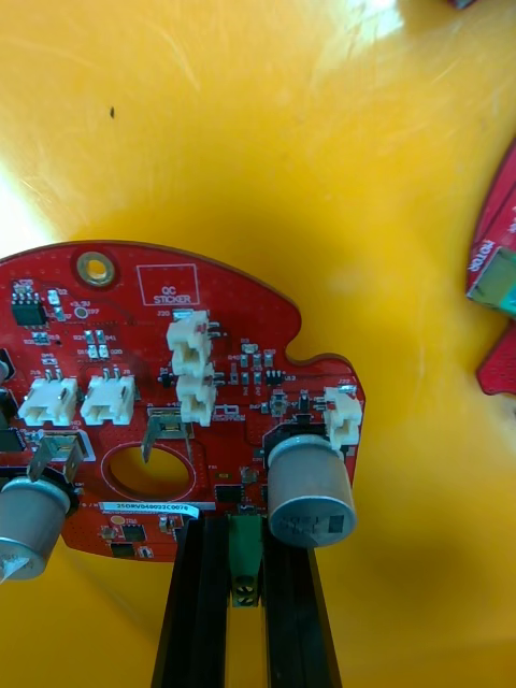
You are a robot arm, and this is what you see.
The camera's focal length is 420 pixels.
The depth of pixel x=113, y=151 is 8 cm.
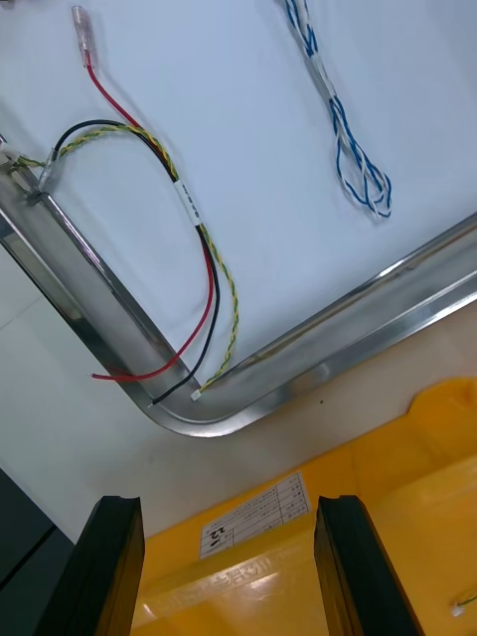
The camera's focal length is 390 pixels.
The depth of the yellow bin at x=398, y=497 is 17 cm.
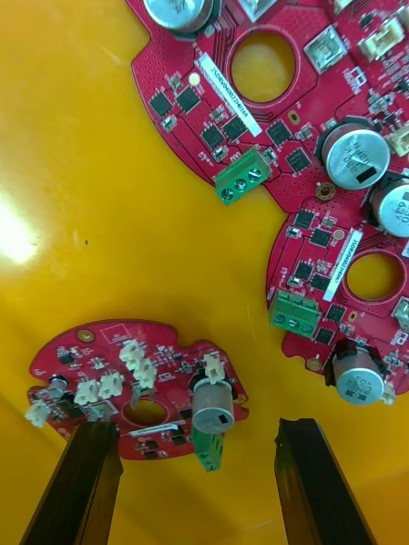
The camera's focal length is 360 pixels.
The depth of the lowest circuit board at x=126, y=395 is 15 cm.
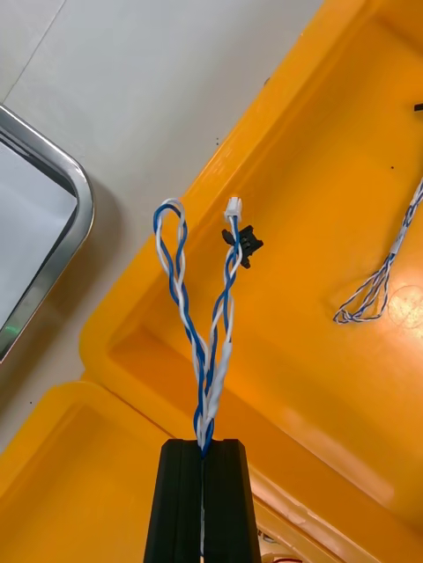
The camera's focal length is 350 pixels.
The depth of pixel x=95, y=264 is 26 cm.
